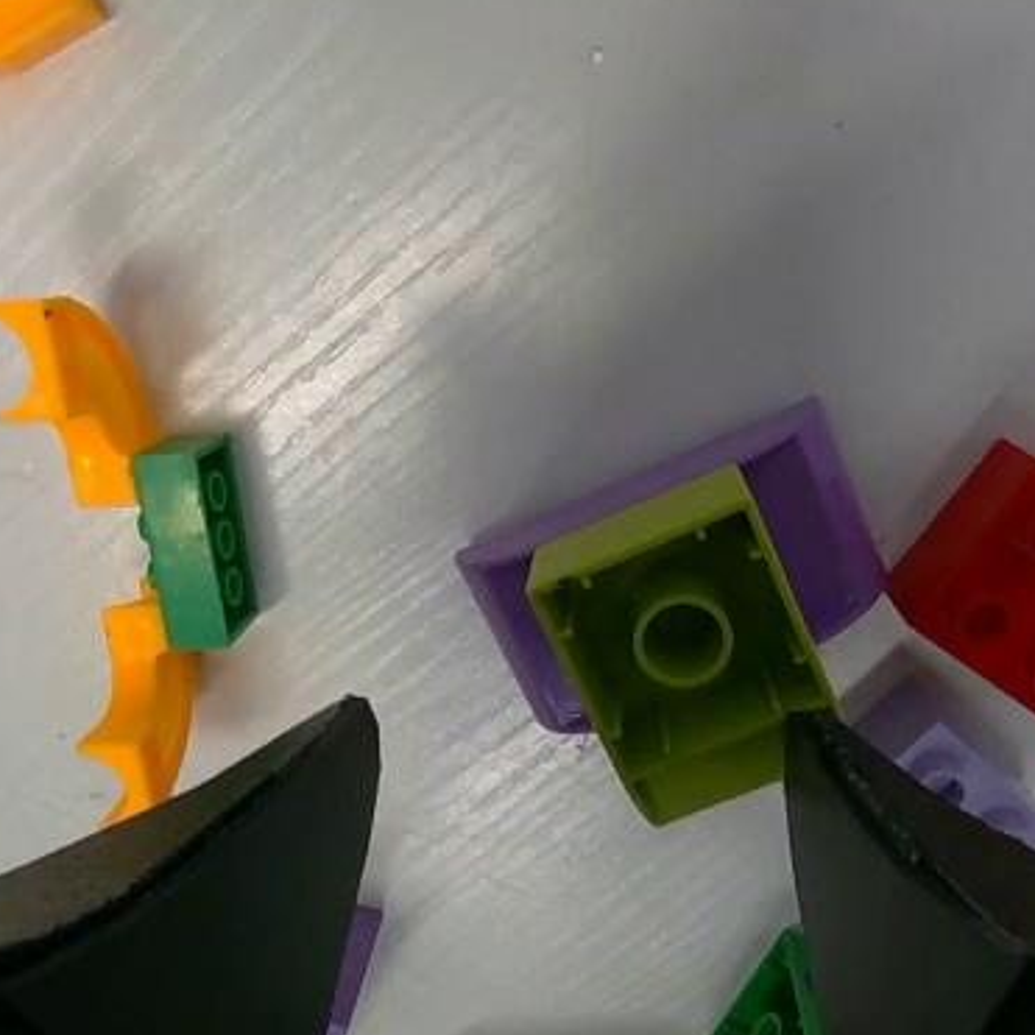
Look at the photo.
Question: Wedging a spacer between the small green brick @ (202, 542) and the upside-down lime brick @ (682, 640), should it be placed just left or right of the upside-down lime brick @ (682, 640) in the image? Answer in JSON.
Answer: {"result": "left"}

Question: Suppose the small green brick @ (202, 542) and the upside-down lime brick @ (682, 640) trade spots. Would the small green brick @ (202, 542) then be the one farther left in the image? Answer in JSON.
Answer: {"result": "no"}

